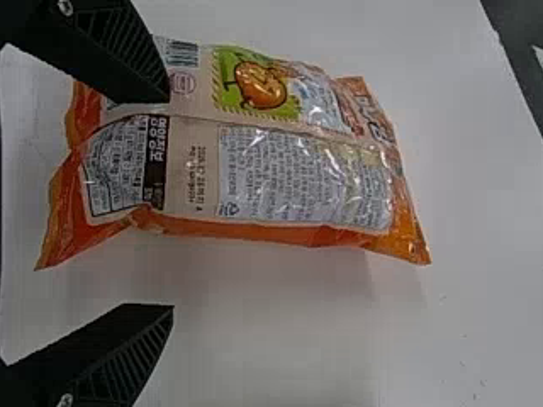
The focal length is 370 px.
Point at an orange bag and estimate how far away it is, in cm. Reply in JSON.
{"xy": [284, 178], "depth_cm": 20.5}
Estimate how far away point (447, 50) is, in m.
0.46
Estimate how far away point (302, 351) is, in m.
0.23
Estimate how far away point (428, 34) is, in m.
0.46
